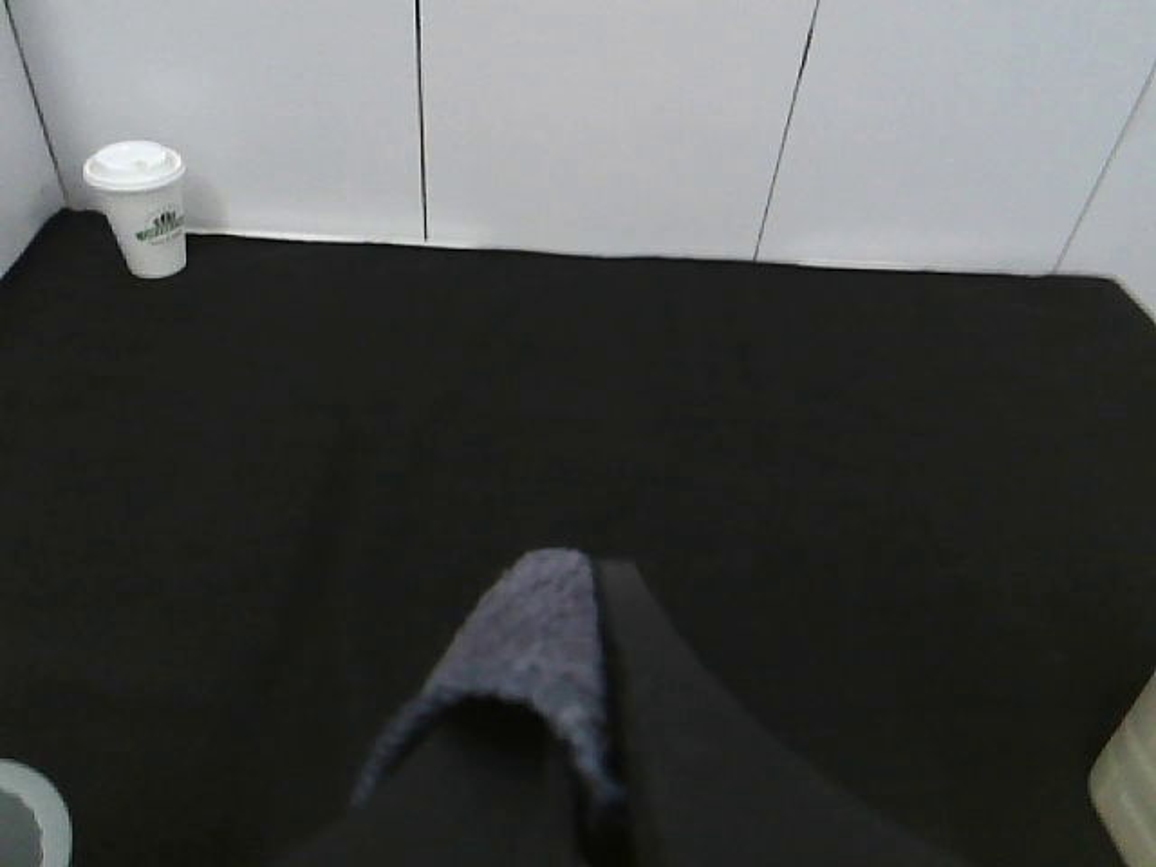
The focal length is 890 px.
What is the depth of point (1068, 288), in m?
1.096
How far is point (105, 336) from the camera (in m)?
0.873
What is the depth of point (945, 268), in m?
1.138
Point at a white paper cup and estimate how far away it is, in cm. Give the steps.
Pixel: (143, 206)
Opposite edges: (132, 141), (136, 275)
Size in pixels = sqrt((136 - 132)**2 + (275 - 141)**2) = 134 px
True size ~ 13.8 cm
Distance = focal length * true size / size in pixels = 890 * 13.8 / 134 = 91.7 cm
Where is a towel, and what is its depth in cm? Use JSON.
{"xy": [533, 652], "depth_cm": 9.2}
